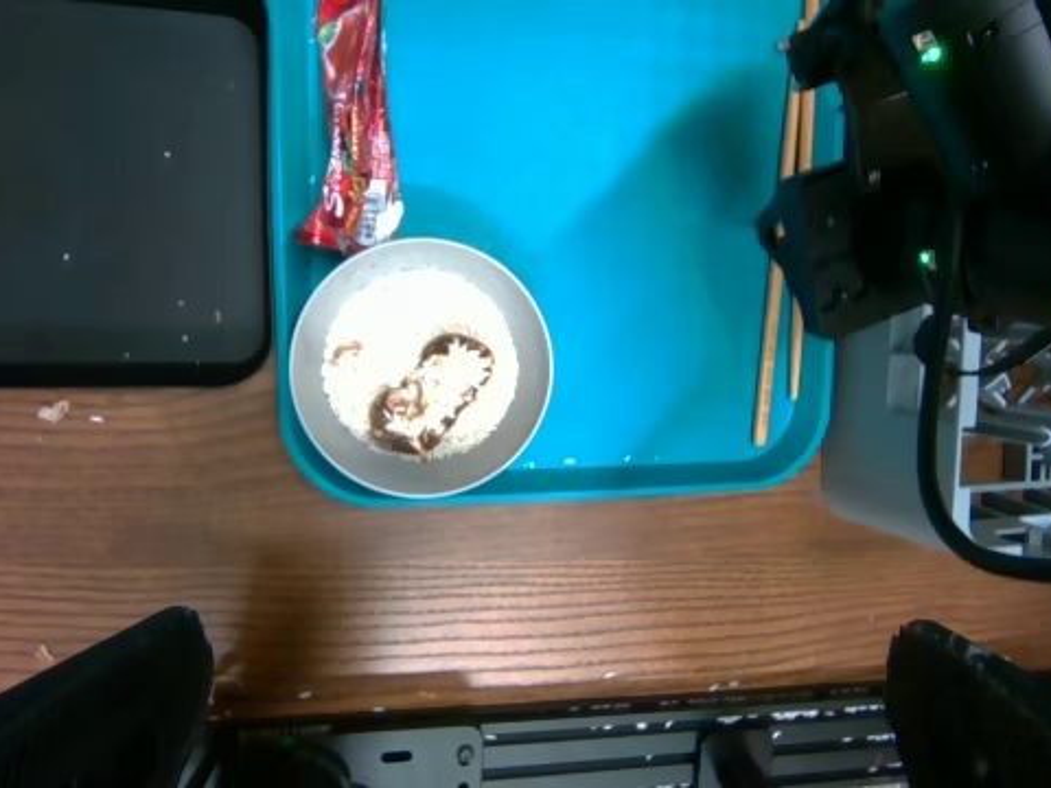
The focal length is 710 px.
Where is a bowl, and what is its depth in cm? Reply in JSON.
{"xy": [401, 478], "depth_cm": 34.1}
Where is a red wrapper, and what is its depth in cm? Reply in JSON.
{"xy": [357, 215], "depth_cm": 31.9}
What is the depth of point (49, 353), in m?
0.333
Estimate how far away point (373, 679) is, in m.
0.384
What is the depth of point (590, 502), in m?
0.401
